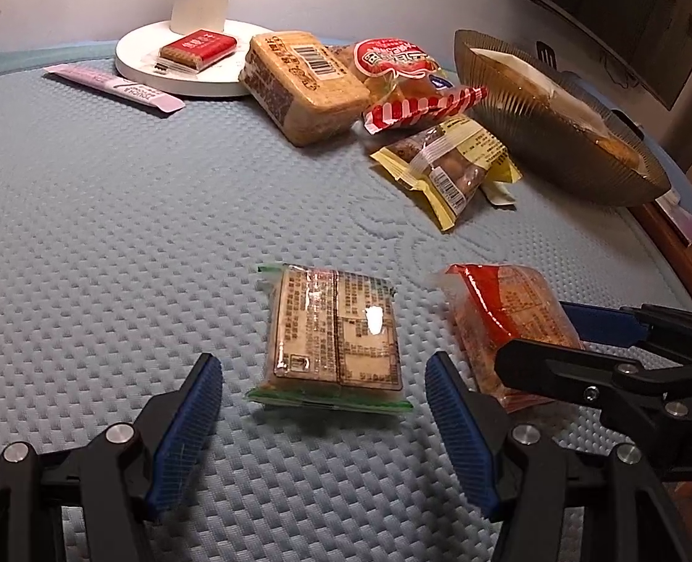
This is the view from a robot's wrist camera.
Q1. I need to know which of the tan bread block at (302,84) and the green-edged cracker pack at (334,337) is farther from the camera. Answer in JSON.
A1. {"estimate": "tan bread block"}

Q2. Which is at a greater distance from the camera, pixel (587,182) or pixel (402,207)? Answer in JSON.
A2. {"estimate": "pixel (587,182)"}

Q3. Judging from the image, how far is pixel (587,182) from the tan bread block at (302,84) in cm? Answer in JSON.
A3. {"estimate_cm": 22.2}

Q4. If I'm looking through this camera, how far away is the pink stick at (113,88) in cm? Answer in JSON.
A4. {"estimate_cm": 19.1}

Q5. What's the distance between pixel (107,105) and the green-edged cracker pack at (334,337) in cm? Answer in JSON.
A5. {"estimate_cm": 20.9}

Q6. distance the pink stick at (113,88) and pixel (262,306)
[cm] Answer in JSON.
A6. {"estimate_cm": 18.5}

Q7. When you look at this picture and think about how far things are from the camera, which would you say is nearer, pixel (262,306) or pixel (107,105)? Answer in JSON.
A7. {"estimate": "pixel (262,306)"}

